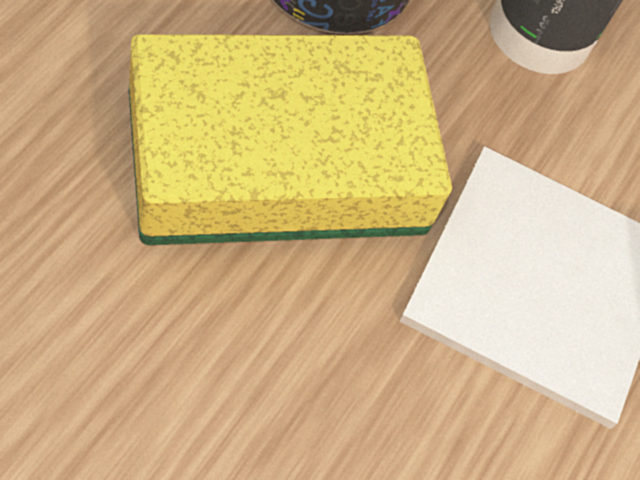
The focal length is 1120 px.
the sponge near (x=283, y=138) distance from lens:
38.4 centimetres
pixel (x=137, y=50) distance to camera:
39.1 centimetres
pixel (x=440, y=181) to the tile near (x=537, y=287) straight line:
5.6 centimetres
